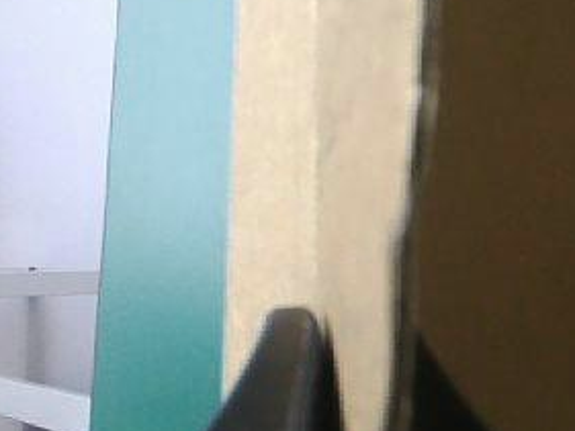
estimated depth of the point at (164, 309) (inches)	18
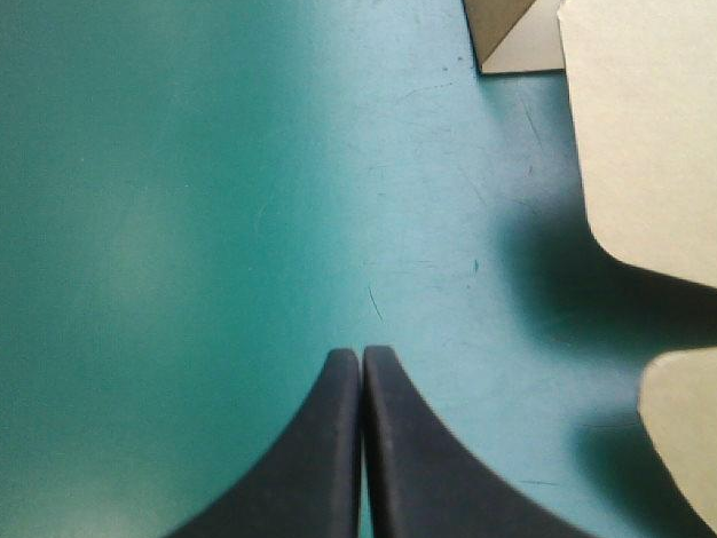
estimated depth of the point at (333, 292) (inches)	11
